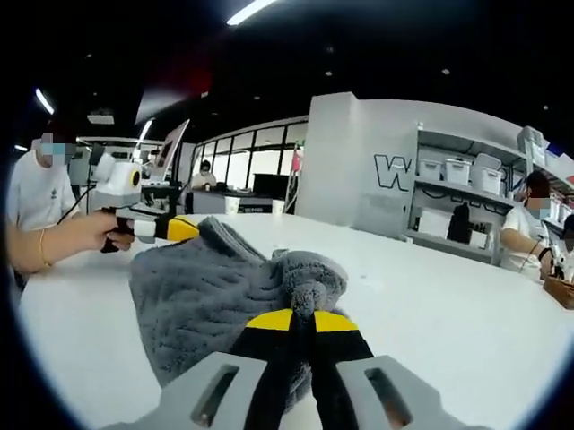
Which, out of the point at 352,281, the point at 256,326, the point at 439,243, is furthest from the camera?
the point at 439,243

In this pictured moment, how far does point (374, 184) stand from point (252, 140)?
3.325 meters

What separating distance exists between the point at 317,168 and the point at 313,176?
0.130 meters

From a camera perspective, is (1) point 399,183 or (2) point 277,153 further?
(2) point 277,153

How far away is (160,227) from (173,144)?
546mm

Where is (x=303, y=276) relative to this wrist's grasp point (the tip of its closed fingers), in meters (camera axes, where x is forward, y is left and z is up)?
(0.005, 0.006, 0.018)

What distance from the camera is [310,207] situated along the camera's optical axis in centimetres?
273.5

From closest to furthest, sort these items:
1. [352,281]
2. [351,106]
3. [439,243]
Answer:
[352,281], [439,243], [351,106]

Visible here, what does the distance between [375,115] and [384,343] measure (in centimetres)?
295.3

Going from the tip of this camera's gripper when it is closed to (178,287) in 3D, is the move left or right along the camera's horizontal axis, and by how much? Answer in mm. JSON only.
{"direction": "left", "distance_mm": 118}

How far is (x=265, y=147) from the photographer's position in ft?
13.536

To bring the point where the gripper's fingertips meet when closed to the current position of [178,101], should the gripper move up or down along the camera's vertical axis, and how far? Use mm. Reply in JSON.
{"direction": "up", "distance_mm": 492}

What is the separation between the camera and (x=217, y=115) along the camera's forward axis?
3725mm

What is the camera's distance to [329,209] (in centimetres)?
259.7

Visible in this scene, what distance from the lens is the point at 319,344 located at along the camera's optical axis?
0.229ft

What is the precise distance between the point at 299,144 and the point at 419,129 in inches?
96.12

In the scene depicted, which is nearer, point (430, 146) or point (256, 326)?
point (256, 326)

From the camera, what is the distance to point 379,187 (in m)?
2.369

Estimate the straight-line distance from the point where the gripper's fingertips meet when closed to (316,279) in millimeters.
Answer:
17

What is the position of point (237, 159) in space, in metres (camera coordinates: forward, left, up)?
(4.736, 1.579, 1.762)

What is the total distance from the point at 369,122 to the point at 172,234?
2.903 m

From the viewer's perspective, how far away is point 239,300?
0.458ft

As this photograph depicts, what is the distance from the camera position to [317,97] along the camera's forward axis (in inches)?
100.66

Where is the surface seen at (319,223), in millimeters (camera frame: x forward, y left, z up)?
(990, -124, 5)

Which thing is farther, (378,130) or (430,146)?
(378,130)

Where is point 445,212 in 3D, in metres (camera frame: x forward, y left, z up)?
(1.627, -1.647, 0.130)

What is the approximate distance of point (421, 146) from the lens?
191.3cm
